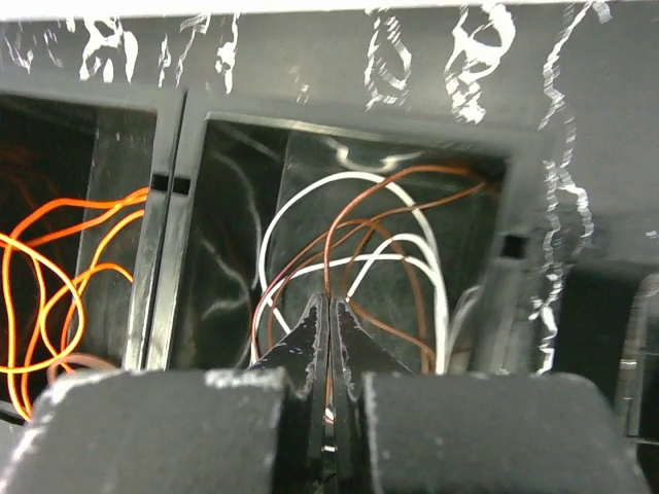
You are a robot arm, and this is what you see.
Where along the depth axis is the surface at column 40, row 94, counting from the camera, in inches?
6.1 inches or so.

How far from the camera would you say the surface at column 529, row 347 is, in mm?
Maybe 191 millimeters.

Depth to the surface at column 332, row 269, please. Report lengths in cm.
That's 20.8 centimeters.

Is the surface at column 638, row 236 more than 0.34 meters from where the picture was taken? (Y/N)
N

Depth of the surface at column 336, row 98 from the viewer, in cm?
Around 20.9 centimeters.

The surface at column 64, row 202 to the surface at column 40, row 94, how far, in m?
I get 0.073 meters.

